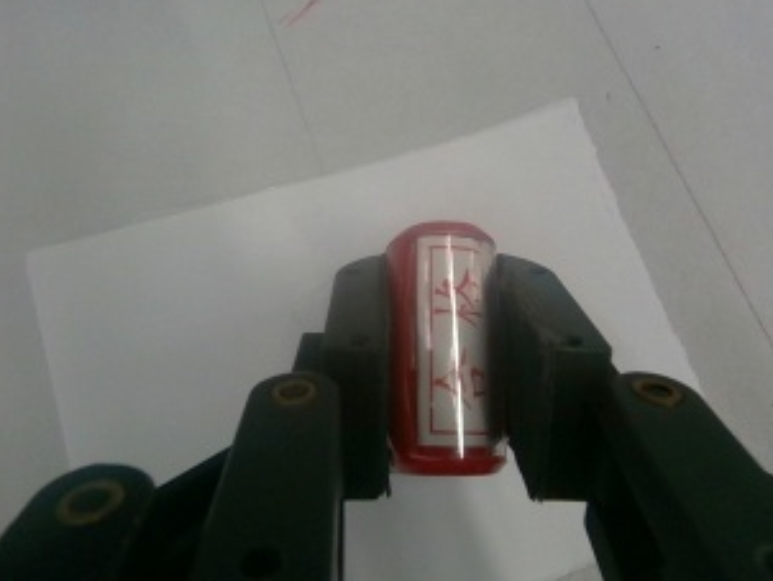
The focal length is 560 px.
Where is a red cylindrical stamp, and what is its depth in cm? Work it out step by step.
Pixel: (446, 418)
Endpoints: (435, 223), (448, 473)
Span in pixels = sqrt((448 - 435)^2 + (473 - 223)^2) = 250 px
Actual span: about 4.2 cm
Distance from the camera = focal length * actual span / span in pixels = 560 * 4.2 / 250 = 9.4 cm
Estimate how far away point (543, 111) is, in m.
0.153
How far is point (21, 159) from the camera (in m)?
0.143
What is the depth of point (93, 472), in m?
0.061
